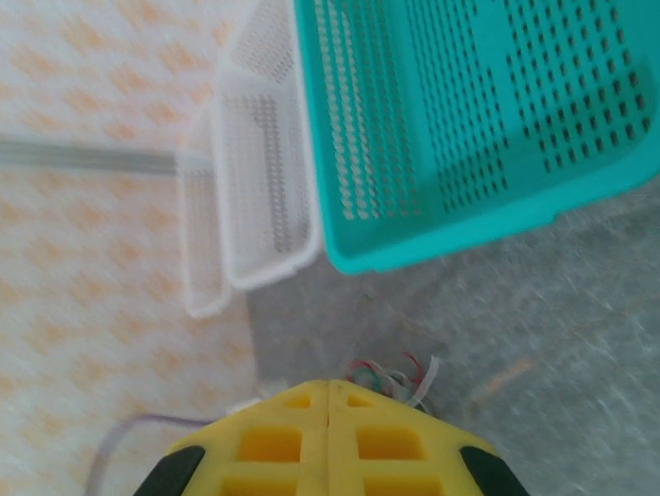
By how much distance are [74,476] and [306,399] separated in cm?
75.2

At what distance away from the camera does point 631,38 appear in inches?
9.74

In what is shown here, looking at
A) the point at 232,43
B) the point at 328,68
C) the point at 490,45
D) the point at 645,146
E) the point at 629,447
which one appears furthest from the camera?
the point at 232,43

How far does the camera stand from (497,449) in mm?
338

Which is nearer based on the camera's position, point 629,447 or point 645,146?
point 645,146

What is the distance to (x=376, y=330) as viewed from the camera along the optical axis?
1.545 feet

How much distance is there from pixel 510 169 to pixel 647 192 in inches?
3.69

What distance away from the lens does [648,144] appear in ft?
0.52

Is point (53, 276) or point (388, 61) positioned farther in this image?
point (53, 276)

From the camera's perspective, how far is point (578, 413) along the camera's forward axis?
0.28 metres

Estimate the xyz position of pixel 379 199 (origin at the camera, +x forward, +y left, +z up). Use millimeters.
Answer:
(376, -45, 44)

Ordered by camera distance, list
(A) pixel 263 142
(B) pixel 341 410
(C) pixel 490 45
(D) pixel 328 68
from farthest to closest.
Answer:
(A) pixel 263 142
(D) pixel 328 68
(C) pixel 490 45
(B) pixel 341 410

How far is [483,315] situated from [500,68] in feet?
0.66

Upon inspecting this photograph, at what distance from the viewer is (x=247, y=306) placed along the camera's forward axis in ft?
2.79

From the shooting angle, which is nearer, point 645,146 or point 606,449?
point 645,146

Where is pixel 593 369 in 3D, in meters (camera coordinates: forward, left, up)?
(0.274, -0.175, -0.081)

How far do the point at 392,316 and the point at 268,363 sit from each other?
363mm

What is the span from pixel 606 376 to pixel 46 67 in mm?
759

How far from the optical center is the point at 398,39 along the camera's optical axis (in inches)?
16.58

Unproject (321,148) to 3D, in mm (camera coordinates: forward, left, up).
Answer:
(368, 8, 88)

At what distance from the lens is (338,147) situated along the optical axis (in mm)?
374

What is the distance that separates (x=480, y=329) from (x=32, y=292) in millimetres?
712

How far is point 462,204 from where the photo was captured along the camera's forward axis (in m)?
0.36
